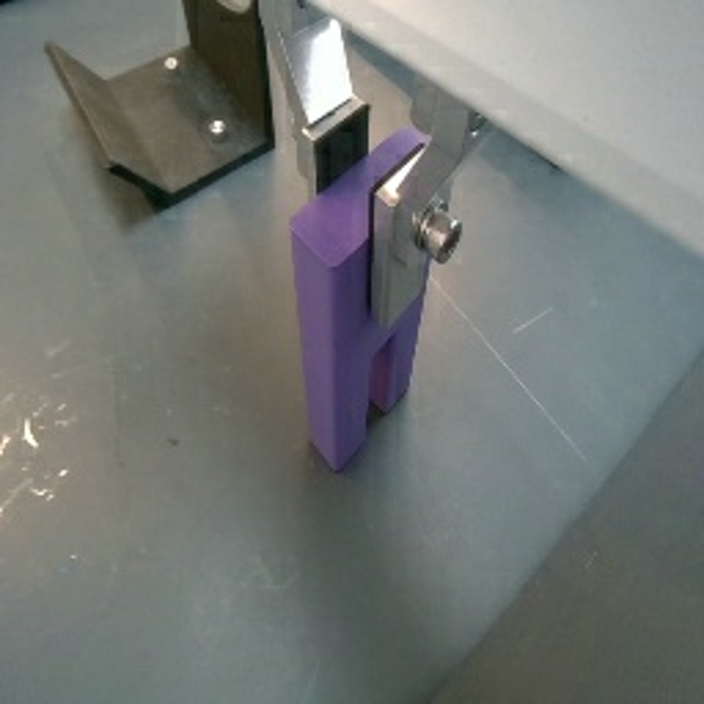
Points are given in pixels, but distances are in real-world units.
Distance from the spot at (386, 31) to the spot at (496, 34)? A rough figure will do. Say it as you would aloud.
Two centimetres
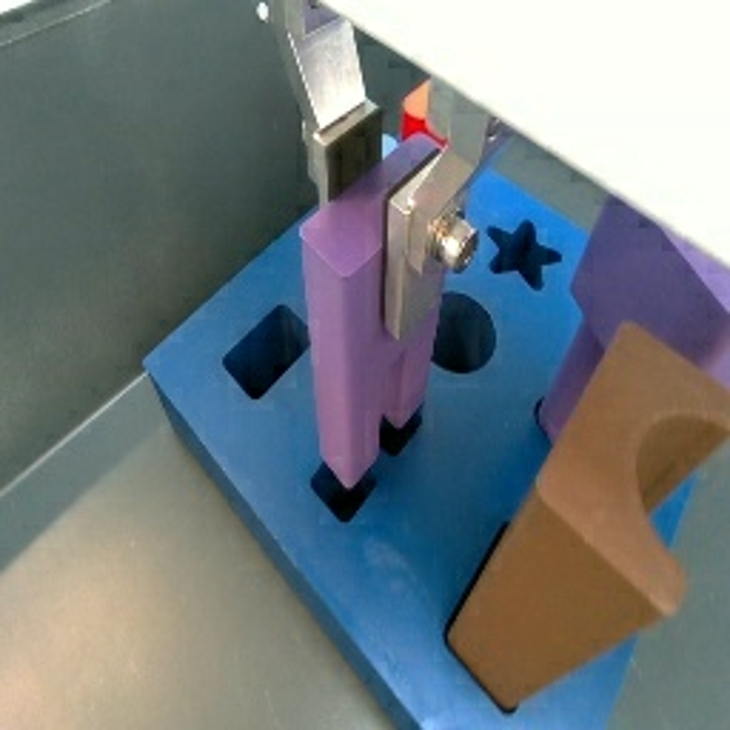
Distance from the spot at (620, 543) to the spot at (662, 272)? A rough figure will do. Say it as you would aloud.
Seven centimetres
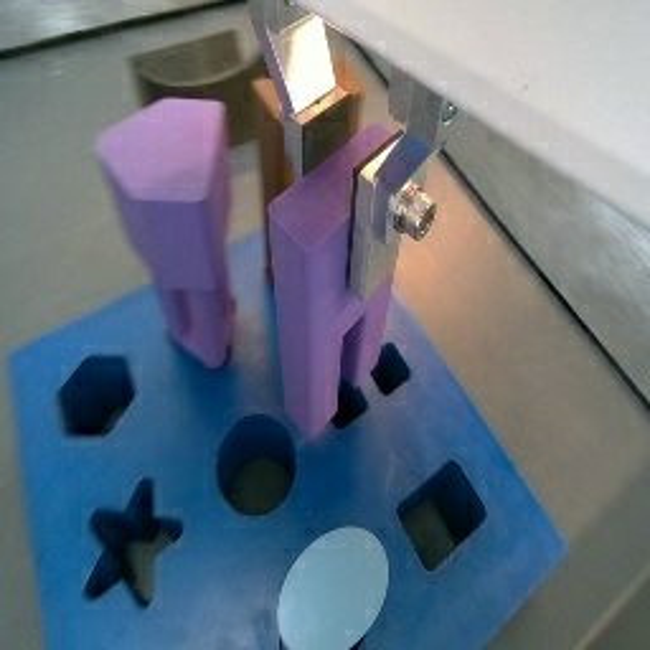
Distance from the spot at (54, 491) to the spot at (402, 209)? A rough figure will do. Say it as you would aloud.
Twenty centimetres
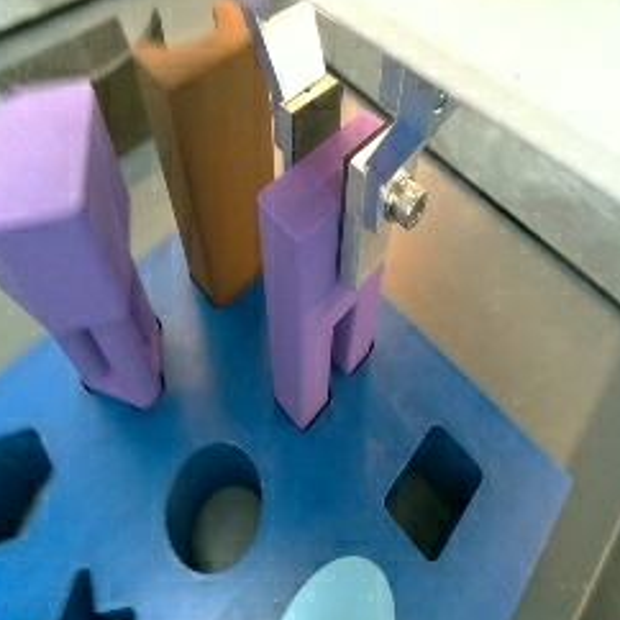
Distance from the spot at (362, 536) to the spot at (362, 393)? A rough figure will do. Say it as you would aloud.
Five centimetres
